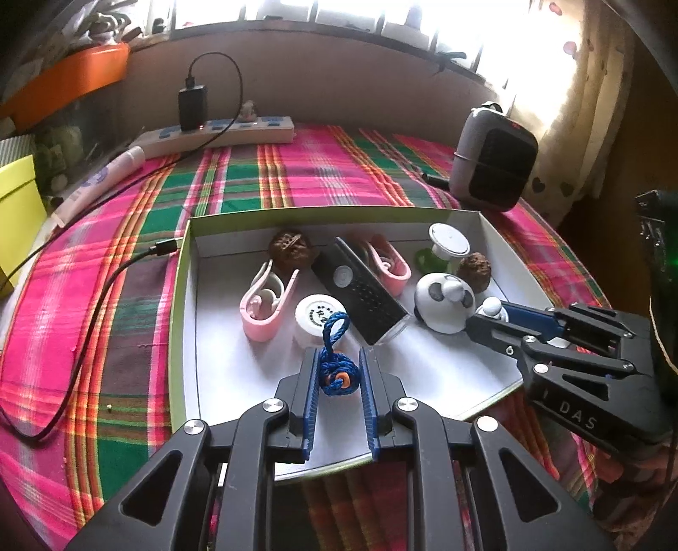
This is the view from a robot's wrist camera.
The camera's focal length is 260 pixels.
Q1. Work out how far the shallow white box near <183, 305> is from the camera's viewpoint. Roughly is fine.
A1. ~5 in

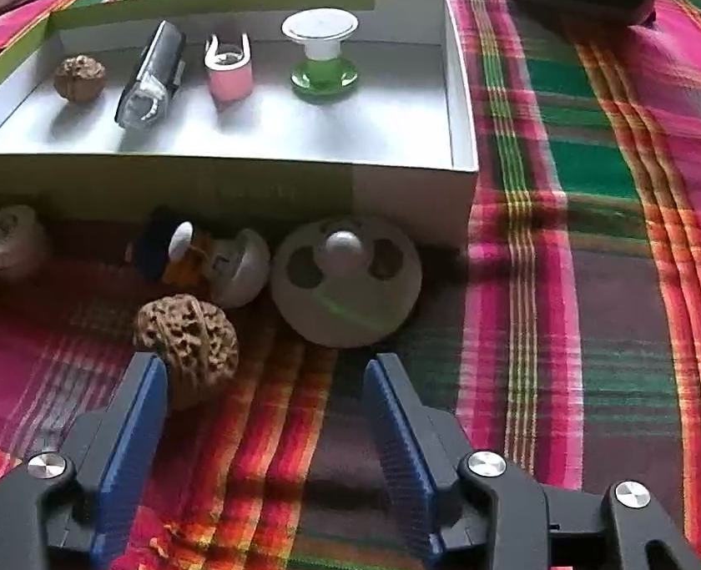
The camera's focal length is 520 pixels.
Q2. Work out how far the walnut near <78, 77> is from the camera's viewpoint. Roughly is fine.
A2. ~9 in

